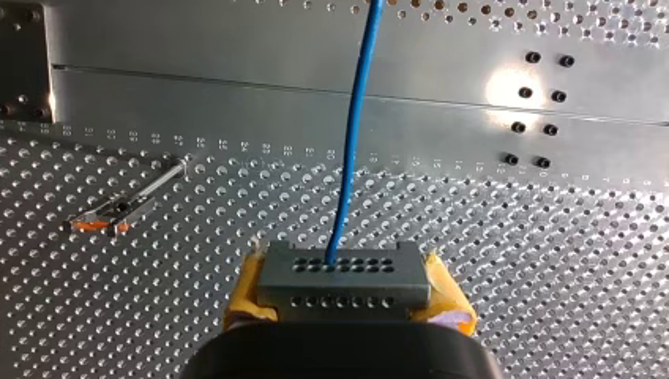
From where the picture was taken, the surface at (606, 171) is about 44.7 cm away.
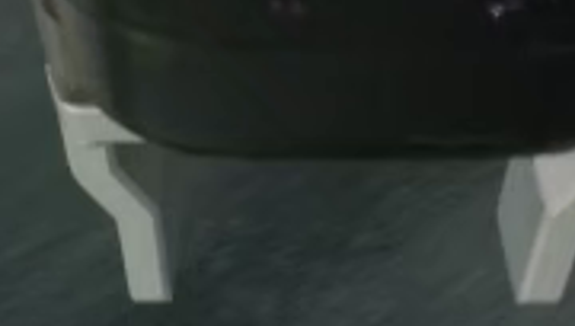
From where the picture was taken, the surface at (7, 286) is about 59.5 cm away.
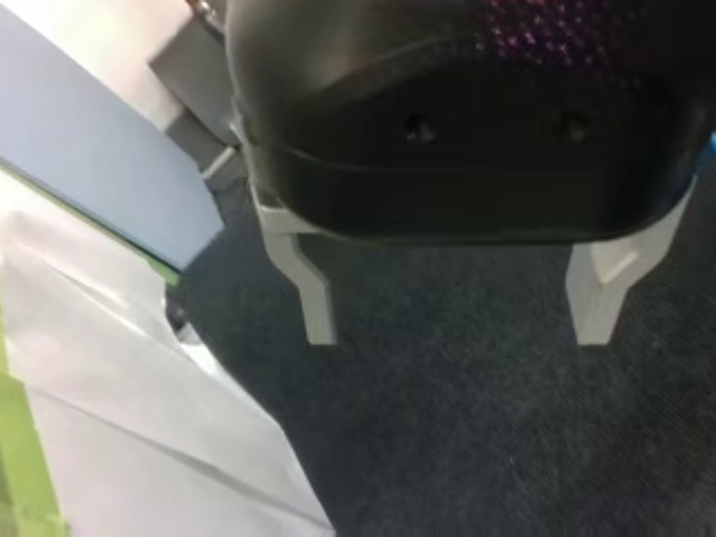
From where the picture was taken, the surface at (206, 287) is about 90.4 cm away.
